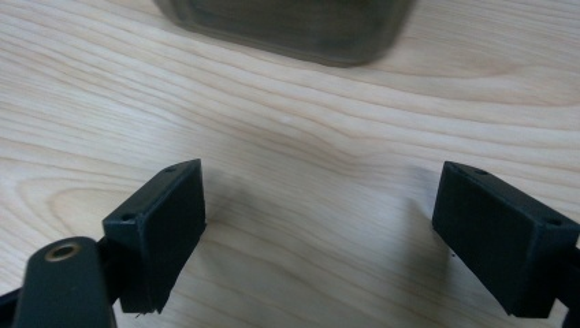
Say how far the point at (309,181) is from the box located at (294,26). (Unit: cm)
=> 8.5 cm.
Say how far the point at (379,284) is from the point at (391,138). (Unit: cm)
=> 5.6 cm.
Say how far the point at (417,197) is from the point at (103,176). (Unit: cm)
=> 11.7 cm.
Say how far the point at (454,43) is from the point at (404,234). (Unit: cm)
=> 10.2 cm.
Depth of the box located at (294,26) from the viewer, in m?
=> 0.149 m.
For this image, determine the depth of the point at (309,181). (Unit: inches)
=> 4.3 in.
